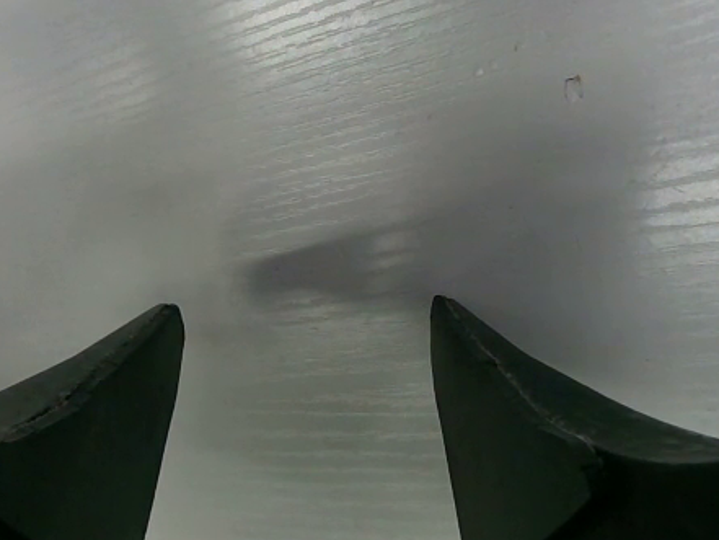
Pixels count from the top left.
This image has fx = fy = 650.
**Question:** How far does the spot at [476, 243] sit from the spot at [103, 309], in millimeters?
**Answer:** 109

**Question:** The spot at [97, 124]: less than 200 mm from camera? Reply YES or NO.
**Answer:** YES

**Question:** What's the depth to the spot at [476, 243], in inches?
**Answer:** 5.7

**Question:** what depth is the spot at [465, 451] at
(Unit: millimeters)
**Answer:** 118

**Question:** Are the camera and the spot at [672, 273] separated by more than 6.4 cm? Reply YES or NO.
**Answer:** YES

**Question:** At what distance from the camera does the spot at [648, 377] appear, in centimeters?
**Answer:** 14.5

